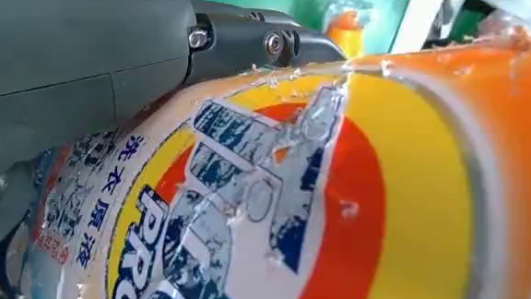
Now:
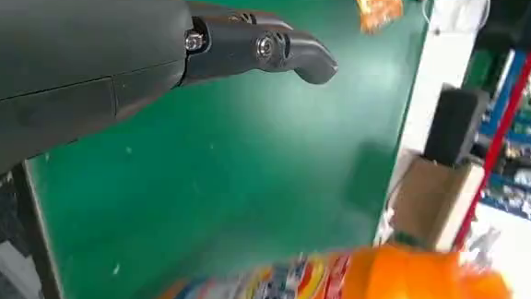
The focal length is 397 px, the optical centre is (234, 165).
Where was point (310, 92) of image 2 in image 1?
hidden
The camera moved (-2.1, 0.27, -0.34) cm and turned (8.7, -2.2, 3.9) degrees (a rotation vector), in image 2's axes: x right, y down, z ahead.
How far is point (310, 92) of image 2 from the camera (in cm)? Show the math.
Same point in image 1: hidden, so can't triangulate
Depth by eye ~ 48.3 cm
